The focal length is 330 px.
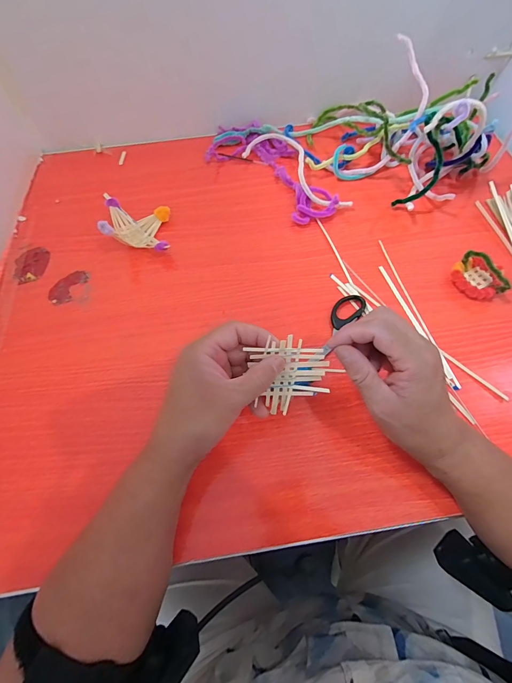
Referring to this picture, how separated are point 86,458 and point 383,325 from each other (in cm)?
30.5

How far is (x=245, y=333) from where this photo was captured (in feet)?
0.89

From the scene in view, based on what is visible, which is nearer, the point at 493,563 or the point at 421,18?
the point at 493,563

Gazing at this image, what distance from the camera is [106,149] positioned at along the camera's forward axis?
53.1 centimetres

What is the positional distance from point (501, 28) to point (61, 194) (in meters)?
0.71

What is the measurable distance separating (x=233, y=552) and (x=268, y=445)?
0.10 meters

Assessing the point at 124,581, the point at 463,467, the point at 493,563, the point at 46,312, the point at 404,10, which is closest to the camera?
the point at 124,581

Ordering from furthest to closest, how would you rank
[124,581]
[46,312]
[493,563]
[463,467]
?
1. [46,312]
2. [493,563]
3. [463,467]
4. [124,581]

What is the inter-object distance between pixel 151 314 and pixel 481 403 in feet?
1.24

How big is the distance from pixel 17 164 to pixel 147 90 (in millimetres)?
235

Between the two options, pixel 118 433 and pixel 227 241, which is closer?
pixel 118 433

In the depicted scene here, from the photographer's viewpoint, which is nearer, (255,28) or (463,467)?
(463,467)

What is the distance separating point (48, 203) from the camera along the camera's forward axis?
0.48 m

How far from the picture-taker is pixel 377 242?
0.44 metres

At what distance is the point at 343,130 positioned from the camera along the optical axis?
1.779 feet

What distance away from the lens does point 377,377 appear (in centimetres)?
25.4

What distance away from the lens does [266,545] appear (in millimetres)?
286

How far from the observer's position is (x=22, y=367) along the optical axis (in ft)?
1.21

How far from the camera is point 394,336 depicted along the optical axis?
0.805 feet

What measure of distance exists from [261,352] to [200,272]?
0.19 m

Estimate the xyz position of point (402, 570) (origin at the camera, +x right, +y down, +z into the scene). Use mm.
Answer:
(212, 333, 475)

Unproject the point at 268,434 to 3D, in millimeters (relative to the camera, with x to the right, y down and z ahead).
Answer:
(13, 93, 328)

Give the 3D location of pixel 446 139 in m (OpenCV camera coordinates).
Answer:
(0.272, -0.289, 0.467)
